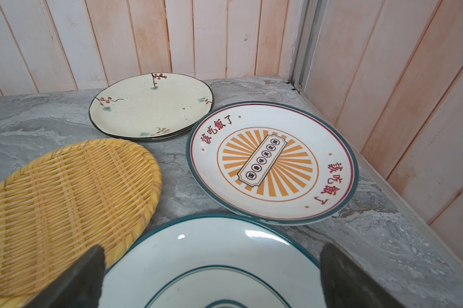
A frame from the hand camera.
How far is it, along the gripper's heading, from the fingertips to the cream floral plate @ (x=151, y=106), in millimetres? ~307 millimetres
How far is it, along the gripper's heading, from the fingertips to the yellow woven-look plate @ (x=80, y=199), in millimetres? ~120 millimetres
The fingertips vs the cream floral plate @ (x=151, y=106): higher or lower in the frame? lower
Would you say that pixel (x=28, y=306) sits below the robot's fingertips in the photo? yes
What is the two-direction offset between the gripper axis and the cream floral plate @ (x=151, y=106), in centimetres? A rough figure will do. left 10 centimetres, down 5 centimetres
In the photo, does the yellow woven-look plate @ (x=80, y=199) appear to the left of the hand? yes
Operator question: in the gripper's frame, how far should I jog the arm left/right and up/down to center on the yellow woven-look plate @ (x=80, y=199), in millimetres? left 136 millimetres, down 79 millimetres
